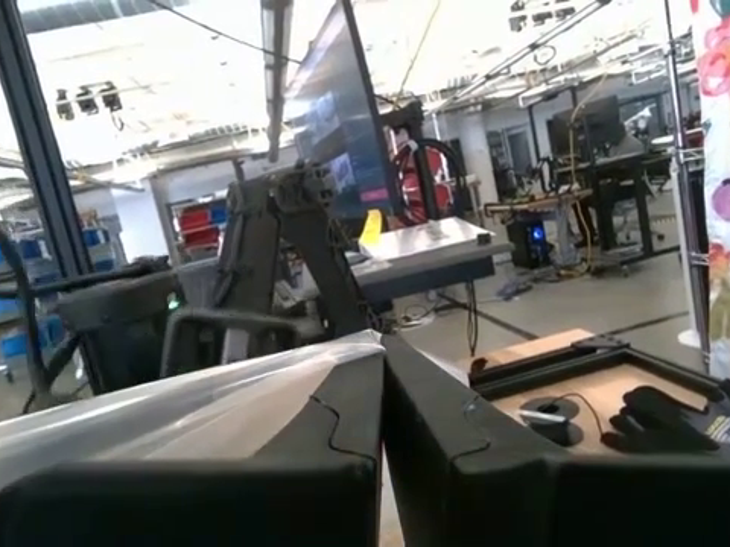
Which is closer to where the photo was taken from, the spot at (434, 117) or the spot at (441, 284)? spot at (441, 284)
Which has the larger distance to the camera, the spot at (709, 78) or the spot at (650, 129)? spot at (650, 129)
Calculate the distance from the spot at (95, 135) to the spot at (434, 117). Give it in feet. Digits only. 10
What's the depth to the spot at (612, 117) in feet? Digits only. 15
Give the depth of the spot at (95, 135) relative to the camera. Give it in feet. Digits only. 13
